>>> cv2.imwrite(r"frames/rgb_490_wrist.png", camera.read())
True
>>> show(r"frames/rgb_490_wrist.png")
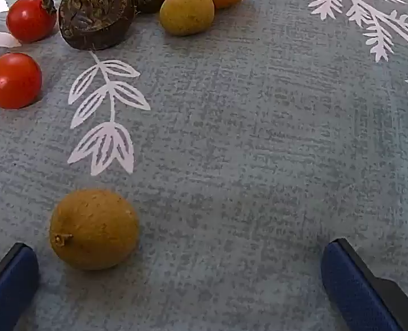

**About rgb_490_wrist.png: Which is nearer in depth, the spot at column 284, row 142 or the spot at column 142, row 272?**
spot at column 142, row 272

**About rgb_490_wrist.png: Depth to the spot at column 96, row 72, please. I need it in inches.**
6.2

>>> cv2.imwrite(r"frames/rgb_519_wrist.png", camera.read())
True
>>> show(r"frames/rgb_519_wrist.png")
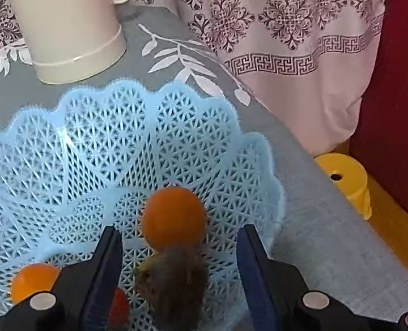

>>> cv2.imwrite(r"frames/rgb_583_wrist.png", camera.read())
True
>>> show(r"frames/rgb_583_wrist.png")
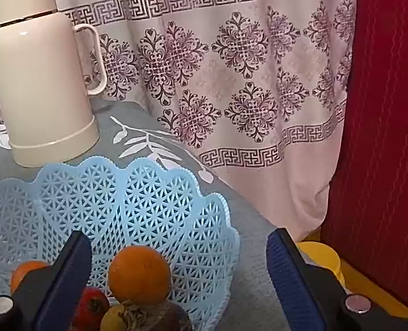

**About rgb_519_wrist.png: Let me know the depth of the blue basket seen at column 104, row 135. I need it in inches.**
10.2

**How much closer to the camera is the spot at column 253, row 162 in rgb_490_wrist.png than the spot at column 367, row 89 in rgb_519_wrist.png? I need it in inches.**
34.8

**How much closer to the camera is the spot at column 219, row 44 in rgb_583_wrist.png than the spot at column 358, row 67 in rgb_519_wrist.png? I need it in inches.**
5.9

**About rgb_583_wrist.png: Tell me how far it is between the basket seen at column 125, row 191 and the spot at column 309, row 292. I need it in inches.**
8.1

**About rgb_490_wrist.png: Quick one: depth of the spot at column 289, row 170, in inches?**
5.1

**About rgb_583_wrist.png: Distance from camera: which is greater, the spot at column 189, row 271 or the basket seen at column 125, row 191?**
basket seen at column 125, row 191

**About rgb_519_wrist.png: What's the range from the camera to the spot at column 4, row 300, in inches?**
6.9

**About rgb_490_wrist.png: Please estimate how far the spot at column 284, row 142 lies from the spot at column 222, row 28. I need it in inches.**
3.1

